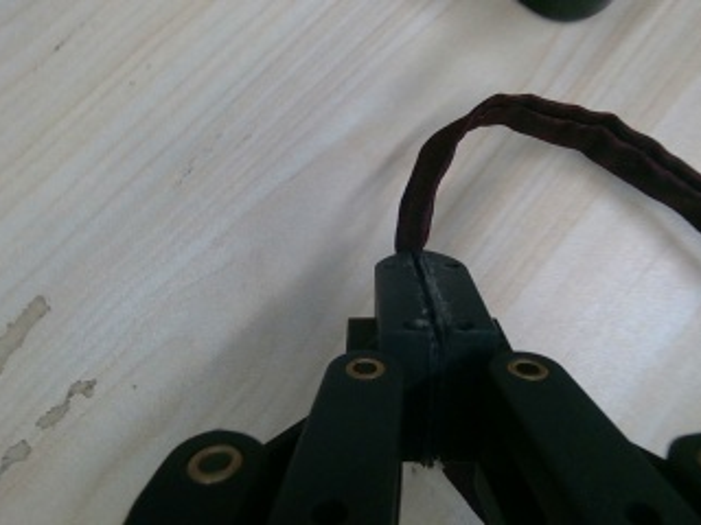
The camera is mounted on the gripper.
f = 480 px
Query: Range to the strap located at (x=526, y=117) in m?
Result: Approximately 0.140 m
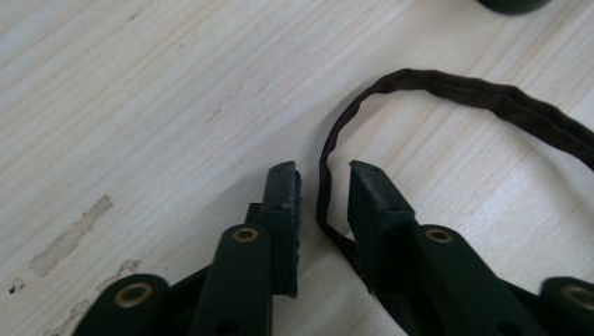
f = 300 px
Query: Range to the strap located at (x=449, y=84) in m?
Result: Approximately 0.117 m
